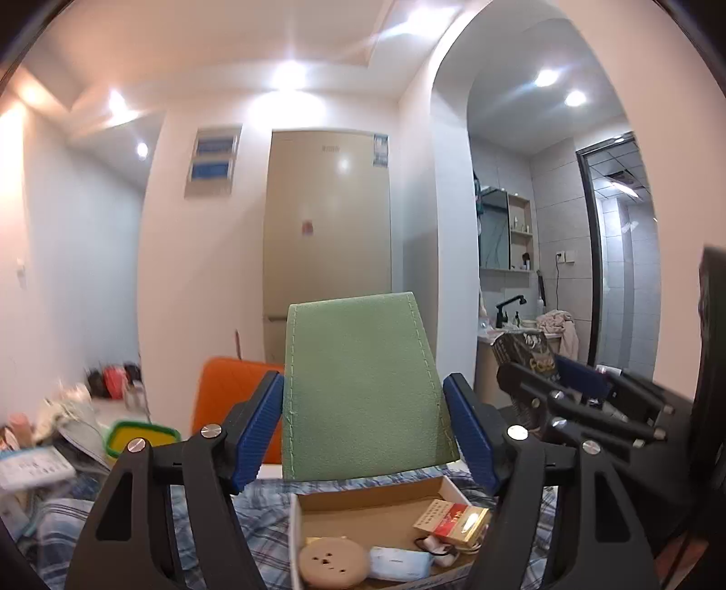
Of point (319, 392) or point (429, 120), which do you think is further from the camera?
point (429, 120)

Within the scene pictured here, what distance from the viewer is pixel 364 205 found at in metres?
1.10

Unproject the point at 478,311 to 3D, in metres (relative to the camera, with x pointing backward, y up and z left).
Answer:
(-1.318, -0.043, -0.586)

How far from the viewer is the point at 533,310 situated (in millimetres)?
1882

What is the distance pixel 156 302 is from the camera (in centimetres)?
135.7

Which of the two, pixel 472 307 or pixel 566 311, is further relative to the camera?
pixel 566 311

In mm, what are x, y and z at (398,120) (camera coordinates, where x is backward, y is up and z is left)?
(-1647, 1286, -258)

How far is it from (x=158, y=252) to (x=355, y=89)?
167.5cm

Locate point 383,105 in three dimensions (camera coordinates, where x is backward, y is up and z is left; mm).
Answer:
(-1618, 1407, -155)

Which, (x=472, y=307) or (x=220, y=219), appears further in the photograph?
(x=220, y=219)

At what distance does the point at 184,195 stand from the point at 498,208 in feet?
6.99

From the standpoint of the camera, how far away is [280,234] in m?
1.03

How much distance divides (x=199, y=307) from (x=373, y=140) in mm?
1285

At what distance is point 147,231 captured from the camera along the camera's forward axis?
131.9cm

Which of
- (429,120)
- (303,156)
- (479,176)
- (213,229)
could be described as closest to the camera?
(303,156)

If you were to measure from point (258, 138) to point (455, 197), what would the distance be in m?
1.24

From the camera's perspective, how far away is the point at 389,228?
1.13 metres

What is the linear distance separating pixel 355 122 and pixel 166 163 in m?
1.29

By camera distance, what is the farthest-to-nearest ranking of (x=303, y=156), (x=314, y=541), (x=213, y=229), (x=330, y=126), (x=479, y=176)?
1. (x=479, y=176)
2. (x=330, y=126)
3. (x=213, y=229)
4. (x=303, y=156)
5. (x=314, y=541)

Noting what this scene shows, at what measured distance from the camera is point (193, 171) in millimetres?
1365

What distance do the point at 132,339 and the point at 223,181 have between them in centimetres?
242.5

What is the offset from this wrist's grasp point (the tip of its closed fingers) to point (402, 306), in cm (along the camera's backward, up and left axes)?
(-1.2, 3.3, -2.1)

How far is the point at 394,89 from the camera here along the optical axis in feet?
4.92

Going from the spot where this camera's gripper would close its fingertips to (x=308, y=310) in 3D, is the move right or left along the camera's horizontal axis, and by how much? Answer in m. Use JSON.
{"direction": "left", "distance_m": 0.027}

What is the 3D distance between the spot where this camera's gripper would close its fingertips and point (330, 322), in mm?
30

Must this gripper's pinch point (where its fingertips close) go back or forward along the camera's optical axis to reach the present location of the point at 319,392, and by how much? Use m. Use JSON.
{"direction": "back", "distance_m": 0.018}

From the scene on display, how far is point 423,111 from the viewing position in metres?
1.29
